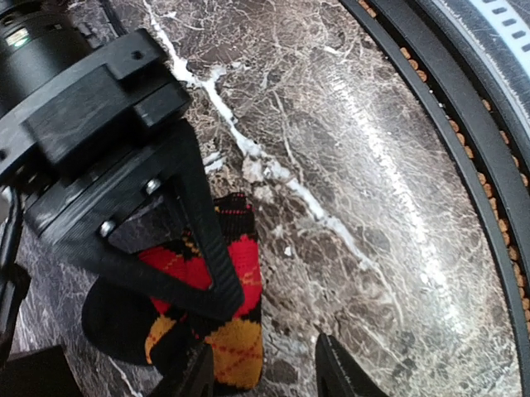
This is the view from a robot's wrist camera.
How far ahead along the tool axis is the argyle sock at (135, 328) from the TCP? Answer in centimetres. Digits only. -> 3.6
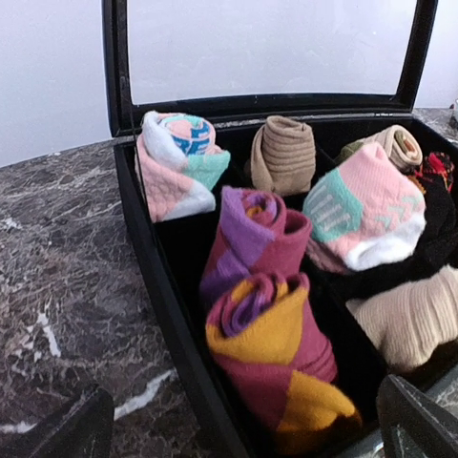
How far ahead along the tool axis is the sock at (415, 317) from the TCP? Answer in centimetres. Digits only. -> 5.4
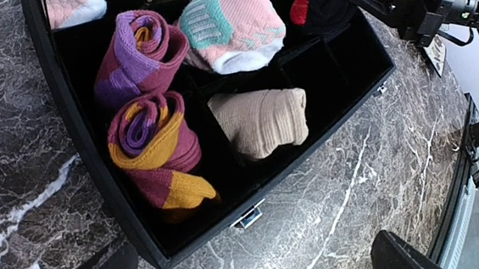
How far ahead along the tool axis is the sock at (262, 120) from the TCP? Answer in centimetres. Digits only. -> 11.8
